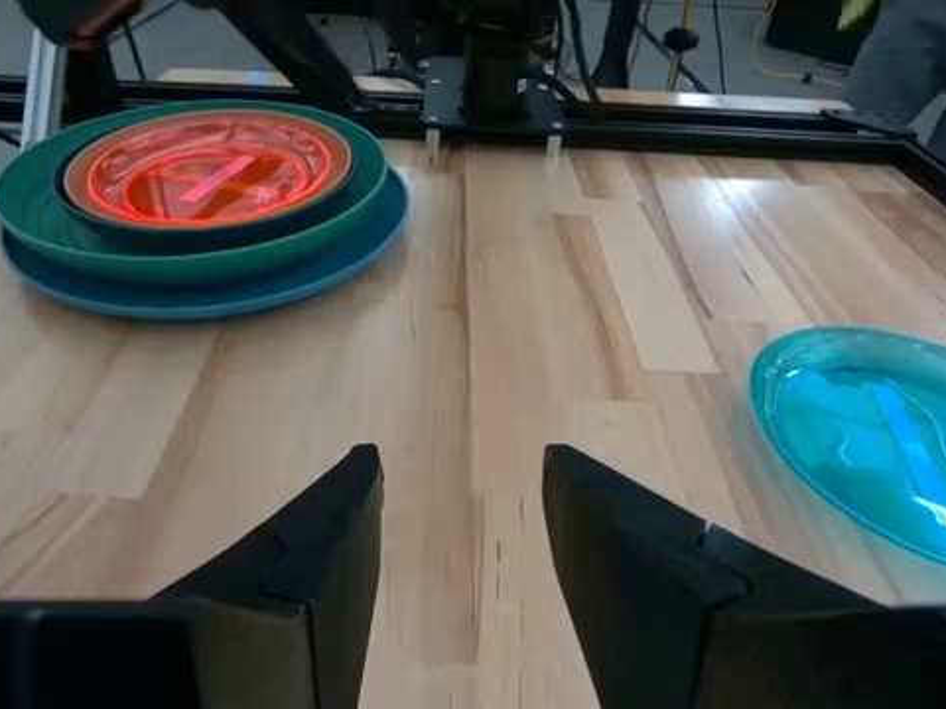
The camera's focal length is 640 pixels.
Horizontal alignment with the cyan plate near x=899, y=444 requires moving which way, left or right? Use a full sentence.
With the gripper as reference, the cyan plate near x=899, y=444 sits to the right.
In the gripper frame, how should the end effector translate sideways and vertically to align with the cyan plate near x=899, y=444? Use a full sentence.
To center the cyan plate near x=899, y=444 on the tool axis, the gripper moves 222 millimeters to the right and 90 millimeters down.
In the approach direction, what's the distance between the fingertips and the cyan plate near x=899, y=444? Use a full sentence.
Only counting the approach direction, the cyan plate near x=899, y=444 is forward of the fingertip plane by 174 millimeters.
